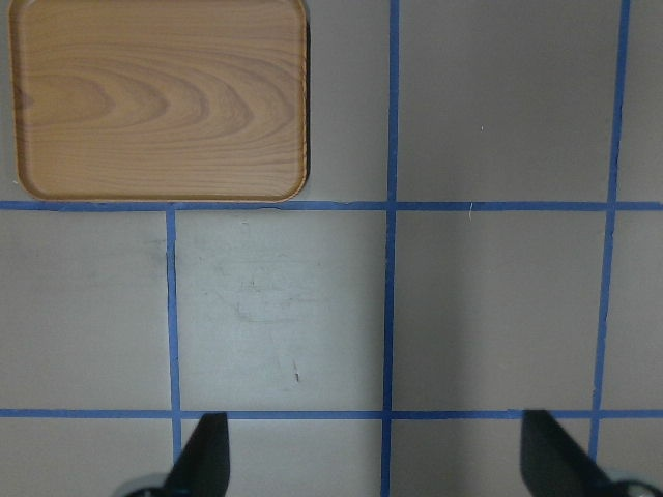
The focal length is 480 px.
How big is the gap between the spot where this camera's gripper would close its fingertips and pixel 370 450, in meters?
0.432

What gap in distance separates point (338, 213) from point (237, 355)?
19.6cm

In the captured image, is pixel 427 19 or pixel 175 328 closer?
pixel 427 19

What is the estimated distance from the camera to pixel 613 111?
0.513 metres

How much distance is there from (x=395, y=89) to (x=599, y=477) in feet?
1.495

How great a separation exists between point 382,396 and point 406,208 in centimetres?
21.5

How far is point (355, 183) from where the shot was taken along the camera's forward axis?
1.706 feet

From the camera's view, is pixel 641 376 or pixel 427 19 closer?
pixel 427 19

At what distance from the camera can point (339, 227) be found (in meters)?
0.525

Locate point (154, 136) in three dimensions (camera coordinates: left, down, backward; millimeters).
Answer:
(194, -119, -512)

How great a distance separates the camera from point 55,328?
0.536 meters

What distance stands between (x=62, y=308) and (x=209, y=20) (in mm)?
352

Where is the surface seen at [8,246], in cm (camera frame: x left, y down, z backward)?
(36.0, -0.1, -52.6)

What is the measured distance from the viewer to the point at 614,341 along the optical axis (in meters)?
0.541

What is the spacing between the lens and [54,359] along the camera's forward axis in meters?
0.540

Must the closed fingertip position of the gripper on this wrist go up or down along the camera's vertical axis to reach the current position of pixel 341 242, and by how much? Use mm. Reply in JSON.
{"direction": "up", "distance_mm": 64}

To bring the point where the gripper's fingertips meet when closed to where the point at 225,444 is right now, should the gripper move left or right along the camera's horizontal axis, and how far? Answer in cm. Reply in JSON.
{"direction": "left", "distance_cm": 4.5}

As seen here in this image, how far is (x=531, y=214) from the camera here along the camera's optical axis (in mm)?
525

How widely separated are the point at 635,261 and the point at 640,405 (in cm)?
16.9

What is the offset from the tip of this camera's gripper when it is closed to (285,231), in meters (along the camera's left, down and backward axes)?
(0.067, -0.076, -0.365)

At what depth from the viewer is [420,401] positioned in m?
0.547

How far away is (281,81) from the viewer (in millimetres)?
506

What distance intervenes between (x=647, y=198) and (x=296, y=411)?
17.98 inches

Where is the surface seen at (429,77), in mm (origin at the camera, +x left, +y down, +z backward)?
(-99, -181, -508)
